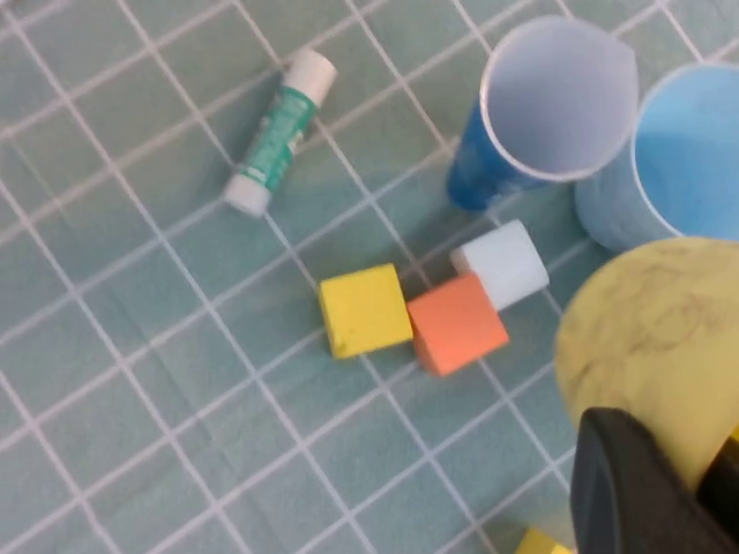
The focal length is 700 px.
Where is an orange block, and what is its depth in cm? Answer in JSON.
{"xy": [457, 326], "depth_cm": 31.7}
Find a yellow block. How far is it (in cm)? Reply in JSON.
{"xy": [363, 302], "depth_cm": 31.5}
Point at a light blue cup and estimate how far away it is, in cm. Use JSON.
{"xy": [671, 185], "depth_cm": 35.9}
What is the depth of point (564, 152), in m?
0.276
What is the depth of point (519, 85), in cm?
27.3
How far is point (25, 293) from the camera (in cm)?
34.5
